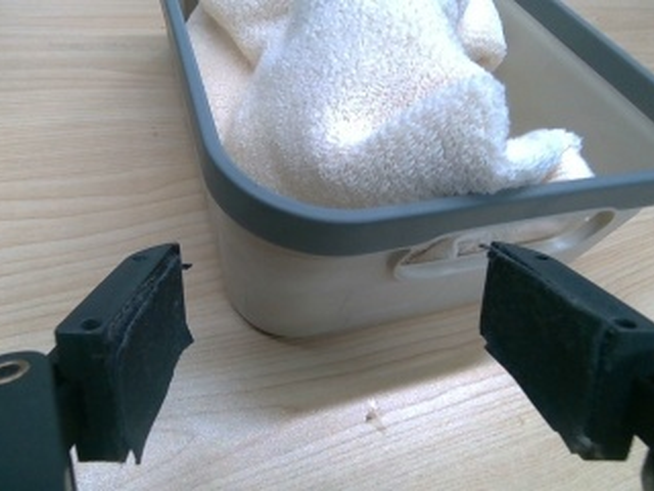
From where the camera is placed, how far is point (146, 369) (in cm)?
7.6

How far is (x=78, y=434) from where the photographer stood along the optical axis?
65 millimetres

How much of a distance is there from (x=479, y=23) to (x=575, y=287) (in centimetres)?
19.4

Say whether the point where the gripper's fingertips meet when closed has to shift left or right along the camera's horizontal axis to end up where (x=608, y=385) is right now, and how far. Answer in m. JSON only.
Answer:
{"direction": "right", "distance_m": 0.044}

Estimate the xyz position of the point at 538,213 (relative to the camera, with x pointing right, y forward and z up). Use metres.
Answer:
(0.066, 0.145, 0.010)

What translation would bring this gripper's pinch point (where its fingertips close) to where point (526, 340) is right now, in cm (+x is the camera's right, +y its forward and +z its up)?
(4.0, -2.3, -1.1)

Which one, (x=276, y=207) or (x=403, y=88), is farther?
(x=403, y=88)

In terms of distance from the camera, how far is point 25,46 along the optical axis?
27.1 cm

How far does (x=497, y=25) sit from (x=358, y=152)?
0.518 ft

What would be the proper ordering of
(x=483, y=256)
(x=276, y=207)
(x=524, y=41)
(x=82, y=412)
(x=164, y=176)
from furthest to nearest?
(x=524, y=41) > (x=164, y=176) > (x=483, y=256) > (x=276, y=207) > (x=82, y=412)

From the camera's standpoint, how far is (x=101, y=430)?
66mm

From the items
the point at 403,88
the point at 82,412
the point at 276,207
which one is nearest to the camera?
the point at 82,412

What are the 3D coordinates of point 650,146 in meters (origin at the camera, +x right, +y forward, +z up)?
(0.137, 0.200, 0.042)

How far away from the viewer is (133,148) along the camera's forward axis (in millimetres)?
237

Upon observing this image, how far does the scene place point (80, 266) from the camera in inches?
7.39

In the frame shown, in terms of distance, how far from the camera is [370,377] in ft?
0.616

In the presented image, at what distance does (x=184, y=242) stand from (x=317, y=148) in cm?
9.7

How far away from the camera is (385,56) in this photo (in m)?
0.149

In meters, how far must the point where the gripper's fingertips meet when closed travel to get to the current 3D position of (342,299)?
0.052

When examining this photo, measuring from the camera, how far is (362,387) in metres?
0.184

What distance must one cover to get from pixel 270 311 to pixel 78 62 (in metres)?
0.224

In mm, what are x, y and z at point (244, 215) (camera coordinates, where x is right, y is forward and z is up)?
(-23, 120, 8)

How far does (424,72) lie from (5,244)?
0.188 m

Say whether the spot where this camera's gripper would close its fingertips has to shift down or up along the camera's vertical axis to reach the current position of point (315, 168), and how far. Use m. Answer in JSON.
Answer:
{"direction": "up", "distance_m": 0.032}

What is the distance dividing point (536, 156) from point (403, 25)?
6.3cm

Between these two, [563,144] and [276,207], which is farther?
[563,144]
